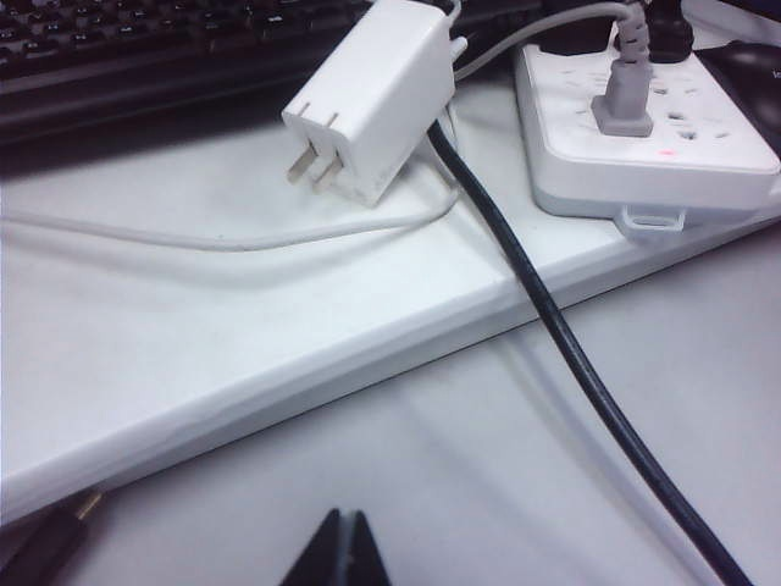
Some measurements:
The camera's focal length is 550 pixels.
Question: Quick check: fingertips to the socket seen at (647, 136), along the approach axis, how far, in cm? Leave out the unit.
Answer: 16.0

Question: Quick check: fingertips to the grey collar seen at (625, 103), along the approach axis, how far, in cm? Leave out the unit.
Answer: 16.3

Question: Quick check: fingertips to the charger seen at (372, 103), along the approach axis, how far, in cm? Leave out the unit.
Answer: 14.1

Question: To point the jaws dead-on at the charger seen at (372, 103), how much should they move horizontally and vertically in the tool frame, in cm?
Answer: left: 0.2 / up: 4.3

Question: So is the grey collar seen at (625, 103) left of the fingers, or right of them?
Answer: right

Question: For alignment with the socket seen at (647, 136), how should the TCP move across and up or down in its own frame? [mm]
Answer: right: 105 / up: 27

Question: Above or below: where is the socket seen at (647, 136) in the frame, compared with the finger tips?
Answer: above

